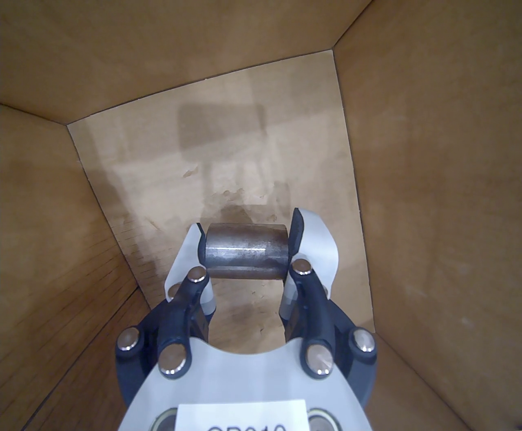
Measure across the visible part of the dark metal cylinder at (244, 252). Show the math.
True span ≈ 3.2 cm
Edge pixels: (244, 279), (245, 224)
Span in the image = sqrt((245 - 244)^2 + (279 - 224)^2) = 55 px
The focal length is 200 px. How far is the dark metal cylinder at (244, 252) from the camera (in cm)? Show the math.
Distance from the camera = focal length * true span / span in the image = 200 * 3.2 / 55 = 11.6 cm
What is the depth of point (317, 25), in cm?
11.2
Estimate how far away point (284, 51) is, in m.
0.14
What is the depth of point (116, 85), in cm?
11.6
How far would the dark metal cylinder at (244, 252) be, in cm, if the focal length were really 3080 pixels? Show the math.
Distance from the camera = focal length * true span / span in the image = 3080 * 3.2 / 55 = 179.2 cm
